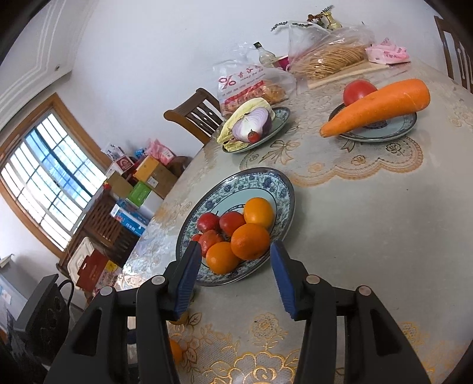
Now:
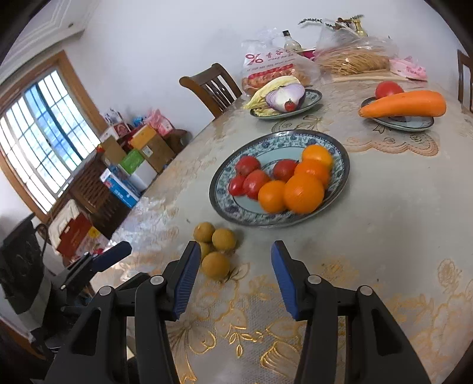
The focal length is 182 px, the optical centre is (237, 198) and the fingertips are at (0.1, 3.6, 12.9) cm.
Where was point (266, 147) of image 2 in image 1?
[228, 191]
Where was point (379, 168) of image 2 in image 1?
[338, 205]
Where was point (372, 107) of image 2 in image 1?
[334, 123]
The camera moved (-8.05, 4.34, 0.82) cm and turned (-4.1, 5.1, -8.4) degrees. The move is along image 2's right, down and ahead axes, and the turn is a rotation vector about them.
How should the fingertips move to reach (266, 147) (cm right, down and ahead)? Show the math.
In image 1: (228, 191)
Lens distortion: small
Corrected for the turn = (228, 191) rotated by (4.1, -5.1, 8.4) degrees = (214, 175)
Disparity in x = 214 − 266 = -52 px
Pixels from centre = 214 − 237 = -23 px
Depth = (focal length × move right − pixels from centre × move ahead) / disparity = (182 × (-8.05) − (-23) × 0.82) / (-52) = (-1465.1 − (-18.86)) / (-52) = -1446.24 / (-52) = 27.8 cm
Right of the camera ≈ 4.7 cm
Down from the camera ≈ -8.1 cm
Offset = (right, down, depth) − fingertips = (4.7, -8.1, 27.8) − (0.1, 3.6, 12.9) = (4.6, -11.7, 14.9) cm
Would the fingertips close on that exact spot? no
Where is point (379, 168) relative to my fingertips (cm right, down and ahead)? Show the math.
In image 1: (338, 205)
Lens distortion: too large to triangulate
Depth ≈ 16.3 cm
Right of the camera ≈ 16.6 cm
Down from the camera ≈ -3.5 cm
Offset = (right, down, depth) − fingertips = (16.6, -3.5, 16.3) − (0.1, 3.6, 12.9) = (16.5, -7.1, 3.4) cm
Would the fingertips close on that exact spot? no
